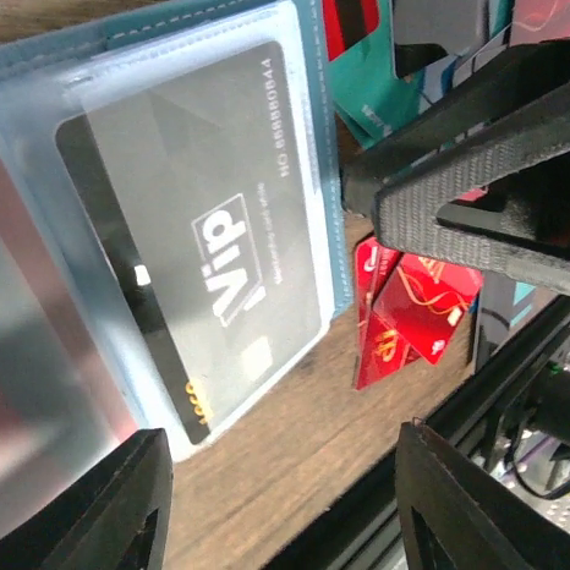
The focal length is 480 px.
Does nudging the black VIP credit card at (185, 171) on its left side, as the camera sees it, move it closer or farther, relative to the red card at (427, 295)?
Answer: closer
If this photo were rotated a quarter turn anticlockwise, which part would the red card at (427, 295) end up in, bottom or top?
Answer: top
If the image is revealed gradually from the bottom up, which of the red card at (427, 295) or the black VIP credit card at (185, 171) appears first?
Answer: the red card
